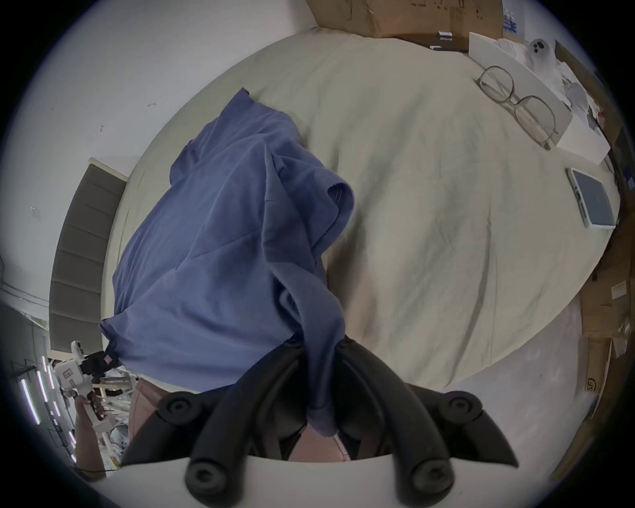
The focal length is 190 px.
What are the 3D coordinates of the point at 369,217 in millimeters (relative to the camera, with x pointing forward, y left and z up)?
(139, -40, 28)

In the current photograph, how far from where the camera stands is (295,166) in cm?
15.4

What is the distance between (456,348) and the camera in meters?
0.096

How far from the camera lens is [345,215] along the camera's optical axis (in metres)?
0.138

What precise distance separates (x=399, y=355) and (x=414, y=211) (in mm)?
105

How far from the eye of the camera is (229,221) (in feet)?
0.543

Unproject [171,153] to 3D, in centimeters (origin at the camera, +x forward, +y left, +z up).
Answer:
(36.6, 40.3, 27.8)

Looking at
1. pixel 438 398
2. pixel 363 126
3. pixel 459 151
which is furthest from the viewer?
pixel 363 126

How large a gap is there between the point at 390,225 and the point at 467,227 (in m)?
0.062

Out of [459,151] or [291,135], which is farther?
[291,135]

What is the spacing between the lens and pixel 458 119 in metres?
0.128

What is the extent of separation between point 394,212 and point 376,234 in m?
0.023

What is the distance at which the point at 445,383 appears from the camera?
3.63 inches

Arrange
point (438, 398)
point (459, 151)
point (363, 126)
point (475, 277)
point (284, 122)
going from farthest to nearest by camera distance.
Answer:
point (284, 122) > point (363, 126) > point (459, 151) > point (475, 277) > point (438, 398)

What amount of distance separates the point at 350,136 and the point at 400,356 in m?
0.198

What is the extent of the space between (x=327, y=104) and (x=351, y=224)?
0.177 meters

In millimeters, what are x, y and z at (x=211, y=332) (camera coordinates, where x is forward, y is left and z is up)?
(163, 109, -81)

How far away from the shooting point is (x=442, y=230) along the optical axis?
118 millimetres

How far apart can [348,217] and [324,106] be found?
16.9 centimetres

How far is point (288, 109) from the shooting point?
8.39 inches

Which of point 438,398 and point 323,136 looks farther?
point 323,136

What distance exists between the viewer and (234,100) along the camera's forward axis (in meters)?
0.245

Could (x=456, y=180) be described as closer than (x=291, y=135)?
Yes
